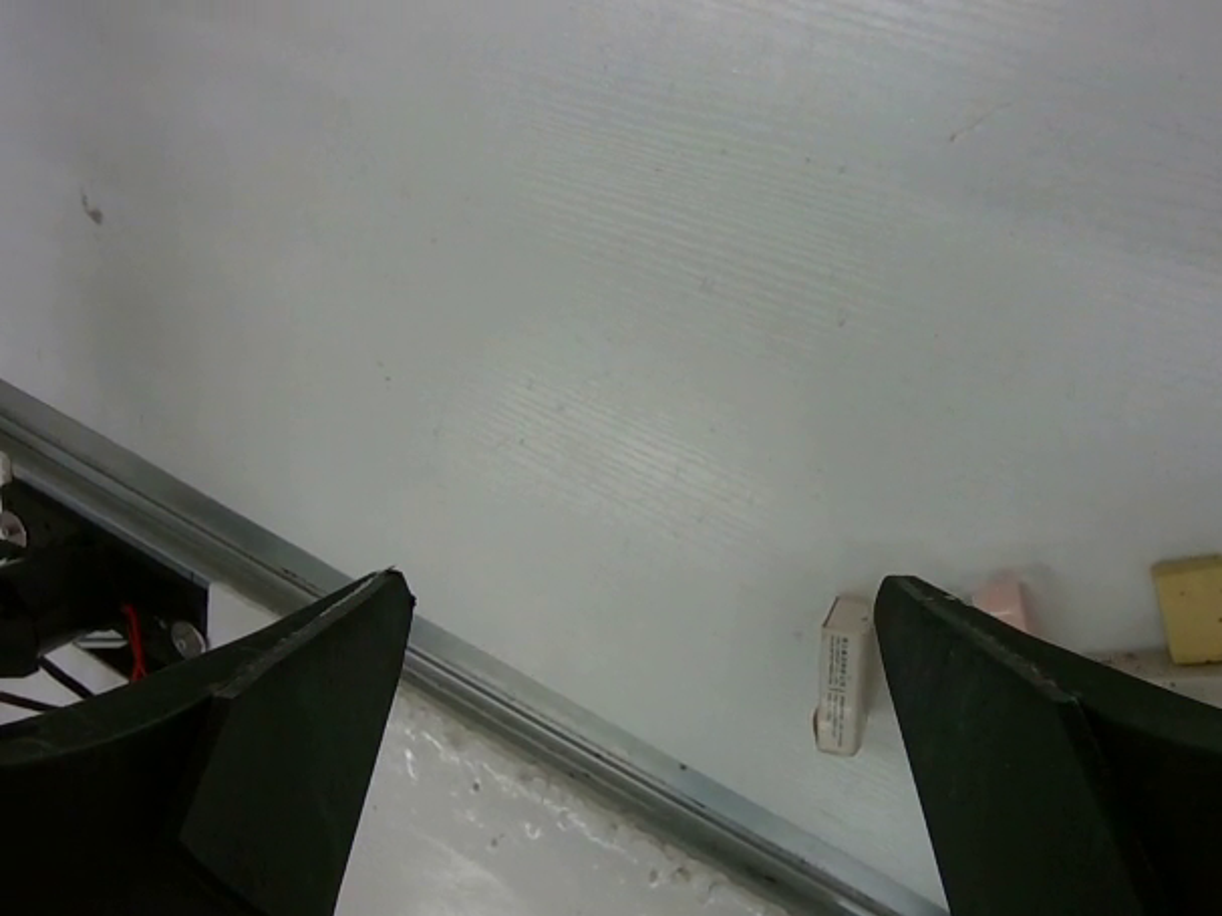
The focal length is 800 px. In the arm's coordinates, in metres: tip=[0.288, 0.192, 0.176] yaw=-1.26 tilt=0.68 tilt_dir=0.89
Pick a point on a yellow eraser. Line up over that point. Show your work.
Yellow eraser: pixel (1200, 602)
Spot straight below the gripper: (829, 411)
Error right in the picture: about 0.125 m
Error up in the picture: about -0.051 m
Picture right, in the arm's axes = (cos(yaw), sin(yaw)) = (cos(-1.26), sin(-1.26)) = (0.306, -0.952)
Picture up, in the arm's axes = (-sin(yaw), cos(yaw)) = (0.952, 0.306)
Move = error right * picture right + error up * picture up = 0.125 * (0.306, -0.952) + (-0.051) * (0.952, 0.306) = (-0.010, -0.135) m
Goal = tip + move = (0.288, 0.192) + (-0.010, -0.135) = (0.278, 0.057) m
Distance to move = sqrt((-0.010)^2 + (-0.135)^2) = 0.135 m
Lined up before the move (within 0.02 m)? 0.135 >= 0.02, so no
